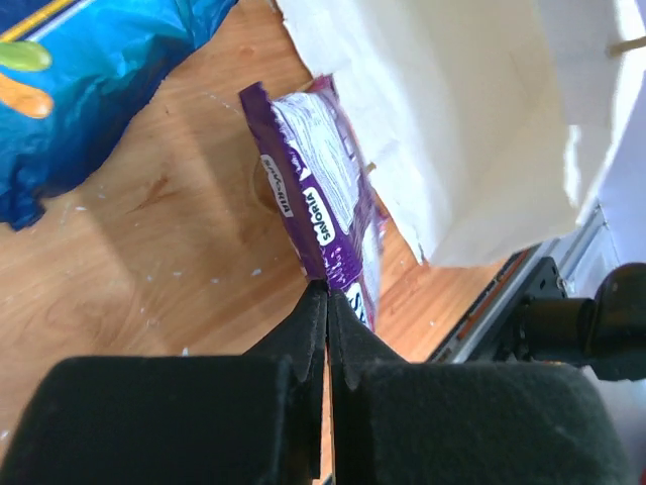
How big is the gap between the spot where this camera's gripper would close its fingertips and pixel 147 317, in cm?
10.4

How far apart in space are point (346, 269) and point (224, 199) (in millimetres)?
115

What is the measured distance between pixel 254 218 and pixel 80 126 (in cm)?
10.4

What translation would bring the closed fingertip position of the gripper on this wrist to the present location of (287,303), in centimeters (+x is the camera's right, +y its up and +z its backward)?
(-2.5, -1.7, -9.7)

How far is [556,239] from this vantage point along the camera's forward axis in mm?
481

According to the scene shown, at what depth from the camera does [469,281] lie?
0.364m

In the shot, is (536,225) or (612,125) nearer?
(612,125)

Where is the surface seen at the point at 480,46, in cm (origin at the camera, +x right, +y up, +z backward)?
(16.2, 21.2, -41.5)

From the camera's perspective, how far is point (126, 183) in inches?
7.83

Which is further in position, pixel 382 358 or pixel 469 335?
pixel 469 335

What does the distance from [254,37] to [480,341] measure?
0.310 m

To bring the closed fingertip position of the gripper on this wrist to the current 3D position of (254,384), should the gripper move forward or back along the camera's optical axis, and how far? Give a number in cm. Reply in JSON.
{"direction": "back", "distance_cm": 11.6}

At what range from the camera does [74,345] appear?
0.583 feet

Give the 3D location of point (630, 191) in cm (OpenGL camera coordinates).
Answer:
(43.3, 7.9, -56.0)

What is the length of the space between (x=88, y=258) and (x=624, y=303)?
0.372 metres

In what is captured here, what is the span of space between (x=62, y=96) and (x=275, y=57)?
148 mm

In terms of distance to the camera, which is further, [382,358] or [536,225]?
[536,225]

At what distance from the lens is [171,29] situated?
17.9 centimetres

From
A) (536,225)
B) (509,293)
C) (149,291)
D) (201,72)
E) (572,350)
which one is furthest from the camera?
(509,293)

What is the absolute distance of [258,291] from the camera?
236mm

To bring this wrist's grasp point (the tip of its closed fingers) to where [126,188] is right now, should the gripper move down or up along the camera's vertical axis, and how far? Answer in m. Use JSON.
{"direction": "up", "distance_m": 0.048}

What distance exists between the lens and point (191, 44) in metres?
0.190

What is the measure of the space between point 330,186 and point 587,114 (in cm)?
18.6

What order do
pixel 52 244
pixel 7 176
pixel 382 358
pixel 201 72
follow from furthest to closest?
pixel 201 72
pixel 52 244
pixel 7 176
pixel 382 358

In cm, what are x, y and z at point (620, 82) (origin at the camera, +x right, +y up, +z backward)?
(16.3, 9.2, -21.8)

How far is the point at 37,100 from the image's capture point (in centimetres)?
14.4

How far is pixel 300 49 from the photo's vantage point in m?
0.272
